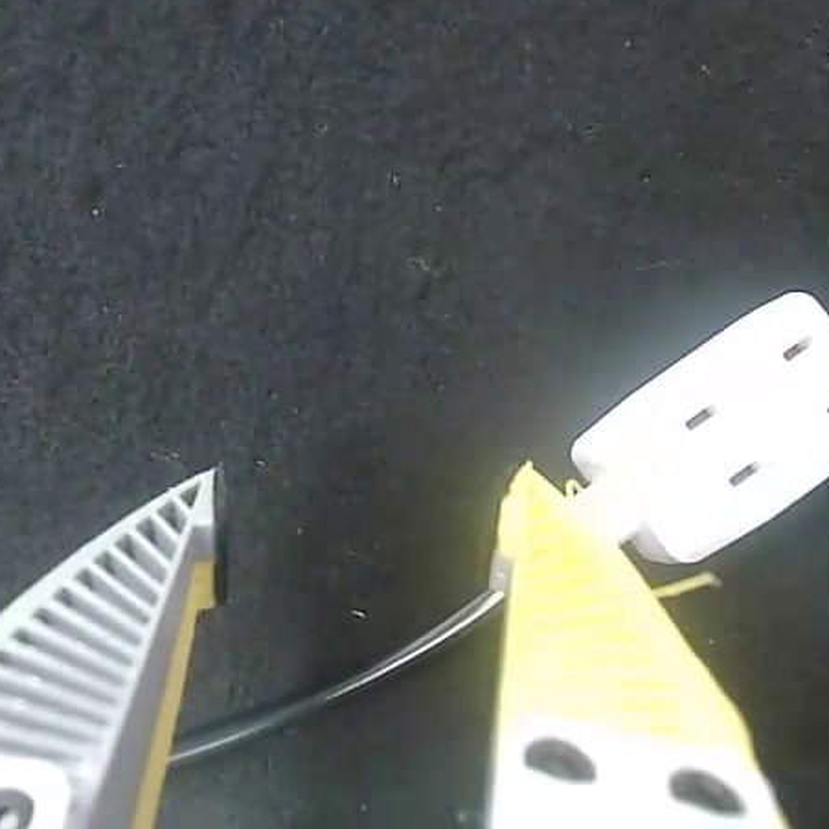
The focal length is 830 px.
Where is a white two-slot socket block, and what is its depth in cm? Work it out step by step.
Position in the image: (774, 405)
Edges: (677, 362), (780, 510)
Size in pixels = √((780 − 677)² + (510 − 362)²) = 180 px
Physical size ≈ 3.0 cm
Depth = focal length × physical size / size in pixels = 830 × 3.0 / 180 = 13.8 cm
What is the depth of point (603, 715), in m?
0.08
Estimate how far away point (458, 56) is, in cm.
17.9
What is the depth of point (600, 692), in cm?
8.2
